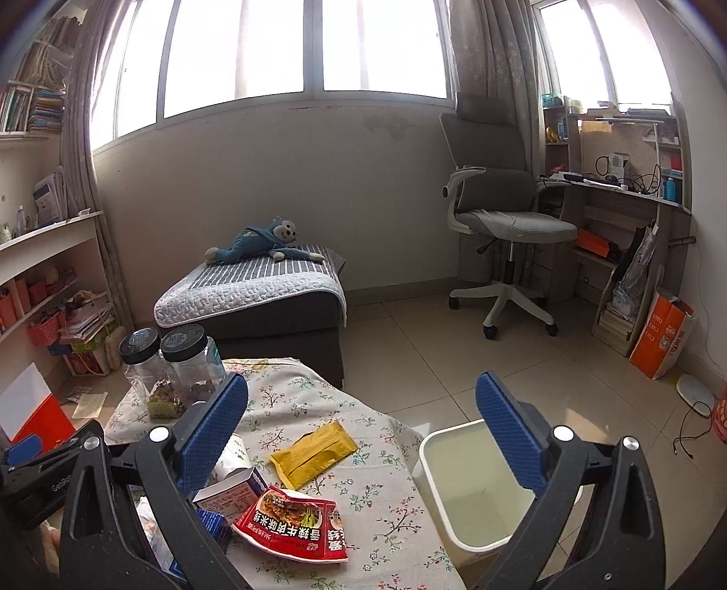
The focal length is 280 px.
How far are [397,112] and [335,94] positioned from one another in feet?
1.015

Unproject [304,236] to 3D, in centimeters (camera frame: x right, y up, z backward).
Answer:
(-27.8, 27.6, -128.1)

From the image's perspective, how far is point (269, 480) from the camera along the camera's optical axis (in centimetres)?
32.3

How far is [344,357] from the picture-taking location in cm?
101.4

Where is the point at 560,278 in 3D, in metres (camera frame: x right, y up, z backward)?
(1.123, 0.094, -1.316)

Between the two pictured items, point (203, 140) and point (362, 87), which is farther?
point (362, 87)

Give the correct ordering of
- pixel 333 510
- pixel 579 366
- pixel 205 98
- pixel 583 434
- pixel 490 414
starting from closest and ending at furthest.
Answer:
pixel 490 414
pixel 333 510
pixel 583 434
pixel 579 366
pixel 205 98

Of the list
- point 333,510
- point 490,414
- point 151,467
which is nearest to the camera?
point 151,467

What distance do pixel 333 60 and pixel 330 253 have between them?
961 millimetres

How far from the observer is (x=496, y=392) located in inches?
3.73

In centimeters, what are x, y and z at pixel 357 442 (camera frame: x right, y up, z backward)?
(-0.9, -23.0, -39.5)

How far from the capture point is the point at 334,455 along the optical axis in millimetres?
369

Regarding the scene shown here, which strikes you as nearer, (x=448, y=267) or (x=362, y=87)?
(x=362, y=87)

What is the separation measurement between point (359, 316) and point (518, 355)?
718 millimetres

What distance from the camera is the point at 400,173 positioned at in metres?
1.270

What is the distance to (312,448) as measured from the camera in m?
0.365

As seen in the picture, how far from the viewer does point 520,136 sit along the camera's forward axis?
115.3 cm

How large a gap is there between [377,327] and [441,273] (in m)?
0.568

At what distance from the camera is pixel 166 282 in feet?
3.818

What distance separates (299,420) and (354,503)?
0.600 feet

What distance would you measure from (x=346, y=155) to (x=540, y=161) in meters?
1.076

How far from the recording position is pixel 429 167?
4.219ft

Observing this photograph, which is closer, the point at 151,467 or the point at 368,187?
the point at 151,467
